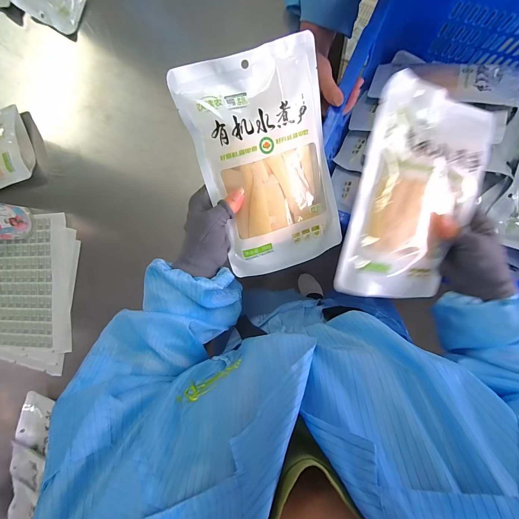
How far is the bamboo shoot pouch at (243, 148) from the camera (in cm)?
35.2
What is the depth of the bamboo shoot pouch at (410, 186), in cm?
35.7
